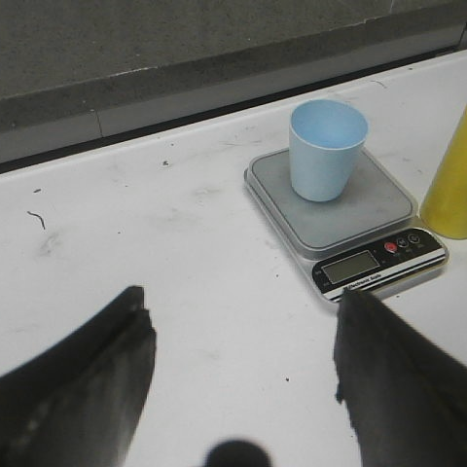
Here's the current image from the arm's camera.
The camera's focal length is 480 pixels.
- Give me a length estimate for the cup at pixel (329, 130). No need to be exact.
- 10cm
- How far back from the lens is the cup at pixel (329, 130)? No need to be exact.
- 48cm
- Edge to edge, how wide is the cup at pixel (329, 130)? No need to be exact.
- 7cm
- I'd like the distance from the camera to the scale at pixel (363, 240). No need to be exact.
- 48cm
